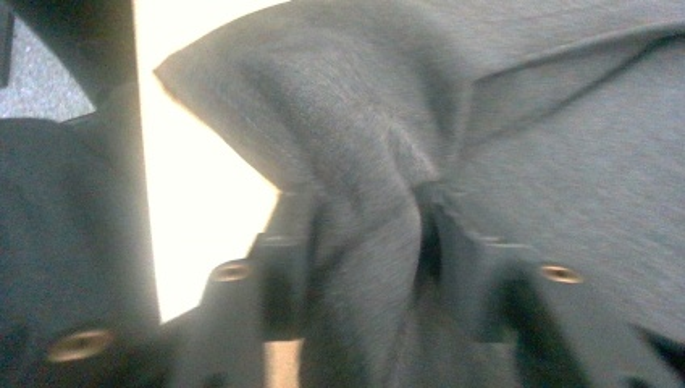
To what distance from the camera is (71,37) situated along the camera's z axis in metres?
0.25

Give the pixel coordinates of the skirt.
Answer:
(364,219)

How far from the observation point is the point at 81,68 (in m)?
0.27

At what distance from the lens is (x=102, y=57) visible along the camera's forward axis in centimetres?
26.7
